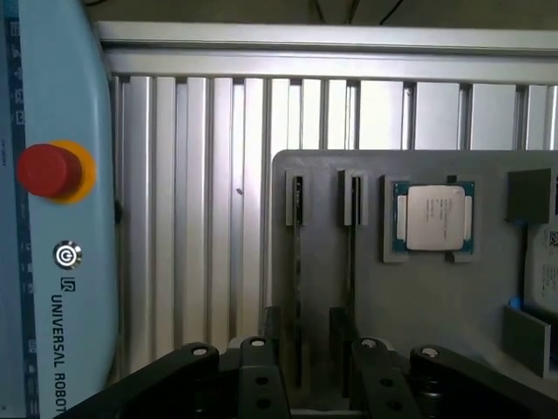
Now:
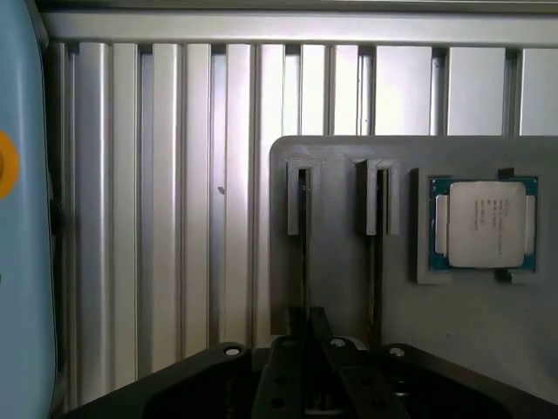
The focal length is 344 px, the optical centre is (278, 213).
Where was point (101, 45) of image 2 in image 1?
[147, 78]
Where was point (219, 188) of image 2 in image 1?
[237, 190]
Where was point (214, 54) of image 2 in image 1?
[234, 85]
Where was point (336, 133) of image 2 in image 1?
[328, 146]
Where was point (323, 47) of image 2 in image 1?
[319, 81]
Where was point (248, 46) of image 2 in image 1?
[262, 80]
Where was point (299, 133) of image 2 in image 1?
[299, 147]
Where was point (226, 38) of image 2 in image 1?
[244, 74]
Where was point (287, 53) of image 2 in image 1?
[291, 85]
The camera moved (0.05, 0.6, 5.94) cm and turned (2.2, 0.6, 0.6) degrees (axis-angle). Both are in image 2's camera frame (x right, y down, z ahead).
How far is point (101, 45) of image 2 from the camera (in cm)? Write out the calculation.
In image 1: (147, 78)
Lens distortion: small
Without the rotation = (147, 78) rotated by (-2.2, -0.6, -0.6) degrees = (143, 94)
Disparity in y = 94 - 45 = 49 px
Pixels from centre = 94 - 213 = -119 px
Depth = (focal length * move down - pixels from centre * move ahead) / disparity = (344 * 0.6 - (-119) * 5.94) / 49 = (206.4 - (-706.86)) / 49 = 913.26 / 49 = 18.6 cm
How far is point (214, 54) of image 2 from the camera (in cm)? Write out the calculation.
In image 1: (234, 85)
Lens distortion: small
Without the rotation = (234, 85) rotated by (-2.2, -0.6, -0.6) degrees = (230, 100)
Disparity in y = 100 - 54 = 46 px
Pixels from centre = 100 - 213 = -113 px
Depth = (focal length * move down - pixels from centre * move ahead) / disparity = (344 * 0.6 - (-113) * 5.94) / 46 = (206.4 - (-671.22)) / 46 = 877.62 / 46 = 19.1 cm
